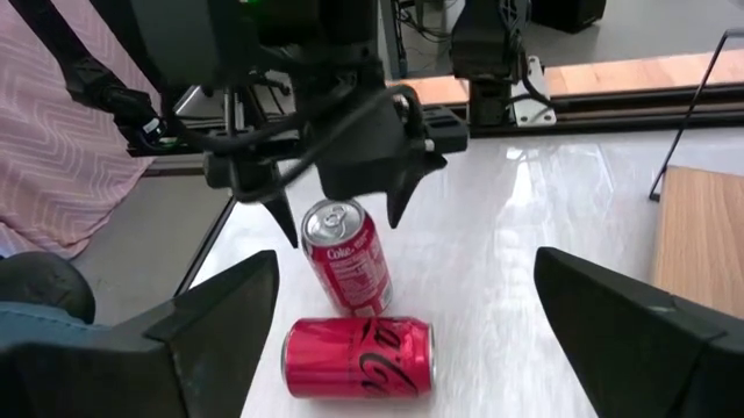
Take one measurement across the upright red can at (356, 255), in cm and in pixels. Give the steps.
Actual size ≈ 5.9 cm
Edge pixels: (313, 268), (382, 248)
Apparent size = √((382 - 313)² + (268 - 248)²) = 72 px
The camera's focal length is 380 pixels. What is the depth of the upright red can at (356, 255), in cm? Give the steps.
Depth = focal length · actual size / apparent size = 380 · 5.9 / 72 = 31.1 cm
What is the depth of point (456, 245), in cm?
42.5
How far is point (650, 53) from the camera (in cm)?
197.3
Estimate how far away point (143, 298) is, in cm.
157.6
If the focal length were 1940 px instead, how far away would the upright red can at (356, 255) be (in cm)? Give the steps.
Depth = focal length · actual size / apparent size = 1940 · 5.9 / 72 = 159.0 cm
